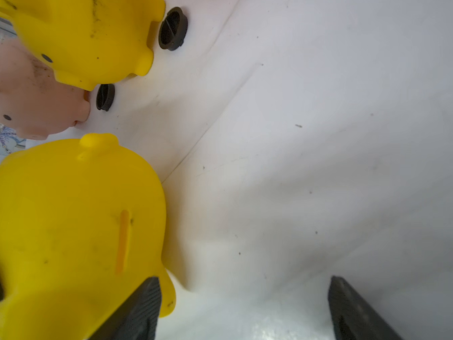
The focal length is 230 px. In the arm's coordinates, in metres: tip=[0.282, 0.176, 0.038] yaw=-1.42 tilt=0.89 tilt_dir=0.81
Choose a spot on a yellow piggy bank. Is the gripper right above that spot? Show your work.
Yellow piggy bank: at (80, 16)
Where the gripper would land: (278, 277)
Offset right in the picture: about -0.122 m
Offset up in the picture: about 0.162 m
Picture right, in the arm's axes = (cos(yaw), sin(yaw)) = (cos(-1.42), sin(-1.42)) = (0.150, -0.989)
Picture up, in the arm's axes = (-sin(yaw), cos(yaw)) = (0.989, 0.150)
Move = offset right * picture right + offset up * picture up = -0.122 * (0.150, -0.989) + 0.162 * (0.989, 0.150) = (0.142, 0.145) m
Goal = tip + move = (0.282, 0.176) + (0.142, 0.145) = (0.424, 0.321) m
Distance to move = sqrt(0.142^2 + 0.145^2) = 0.203 m
Lined up (within 0.02 m)? 0.203 >= 0.02, so no
